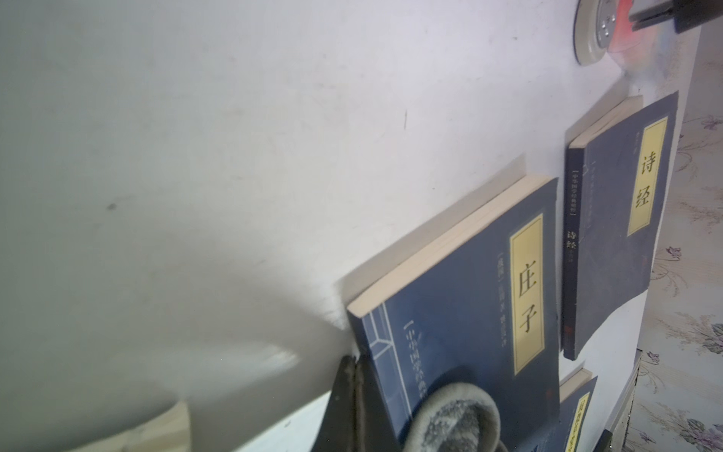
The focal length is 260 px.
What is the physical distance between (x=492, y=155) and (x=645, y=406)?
2.854 ft

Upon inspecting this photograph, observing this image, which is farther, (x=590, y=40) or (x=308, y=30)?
(x=590, y=40)

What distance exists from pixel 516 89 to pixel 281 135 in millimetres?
115

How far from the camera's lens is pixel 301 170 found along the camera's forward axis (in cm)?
7.1

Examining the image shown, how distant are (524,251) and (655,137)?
18.4 cm

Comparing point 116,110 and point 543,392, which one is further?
point 543,392

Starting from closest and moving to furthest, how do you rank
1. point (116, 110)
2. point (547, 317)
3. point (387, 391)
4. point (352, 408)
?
point (116, 110) → point (352, 408) → point (387, 391) → point (547, 317)

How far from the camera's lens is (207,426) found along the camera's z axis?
7.0 cm

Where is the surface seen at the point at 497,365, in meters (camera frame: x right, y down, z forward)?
(0.072, 0.069, 0.136)

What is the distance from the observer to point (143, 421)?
0.06 m

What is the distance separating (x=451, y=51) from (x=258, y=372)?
0.394ft

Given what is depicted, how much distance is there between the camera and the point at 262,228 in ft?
0.23

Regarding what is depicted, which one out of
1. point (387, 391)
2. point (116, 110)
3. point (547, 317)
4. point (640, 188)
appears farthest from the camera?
point (640, 188)

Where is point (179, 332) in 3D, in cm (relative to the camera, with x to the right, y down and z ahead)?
(-4.5, 2.4, 6.2)

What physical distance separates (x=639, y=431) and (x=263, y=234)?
991 mm

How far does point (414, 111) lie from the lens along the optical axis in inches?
3.51

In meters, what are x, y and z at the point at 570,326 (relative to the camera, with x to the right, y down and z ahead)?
(0.174, 0.078, 0.215)

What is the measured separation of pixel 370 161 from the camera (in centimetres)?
8.3

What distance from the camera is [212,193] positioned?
0.199ft

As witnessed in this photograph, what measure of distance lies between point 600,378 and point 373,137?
0.48 meters

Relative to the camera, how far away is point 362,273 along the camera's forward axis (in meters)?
0.09

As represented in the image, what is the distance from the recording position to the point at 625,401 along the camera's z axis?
520 millimetres
